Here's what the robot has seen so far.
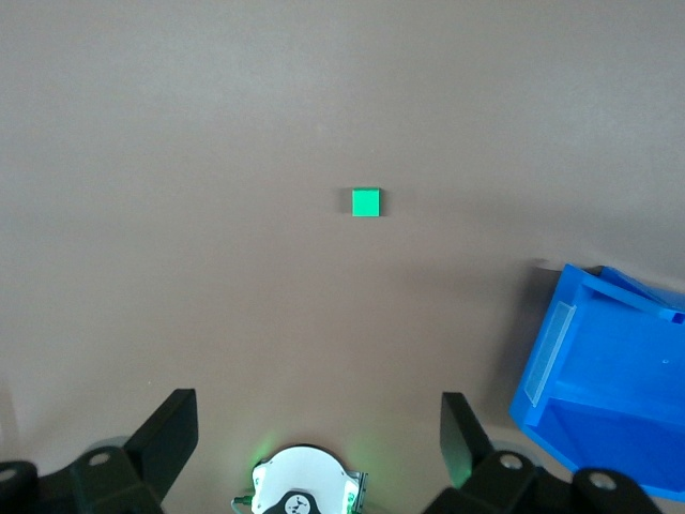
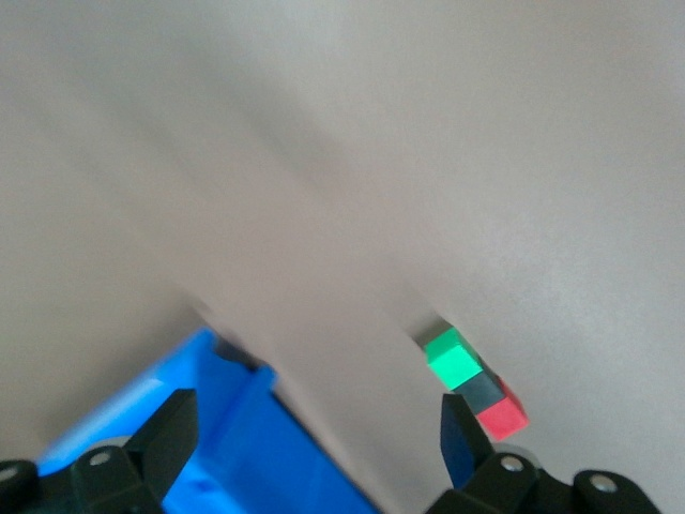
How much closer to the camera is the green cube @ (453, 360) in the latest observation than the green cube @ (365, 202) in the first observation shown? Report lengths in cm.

21

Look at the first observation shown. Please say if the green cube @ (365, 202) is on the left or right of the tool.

right

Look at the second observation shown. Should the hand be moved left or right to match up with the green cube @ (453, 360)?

right

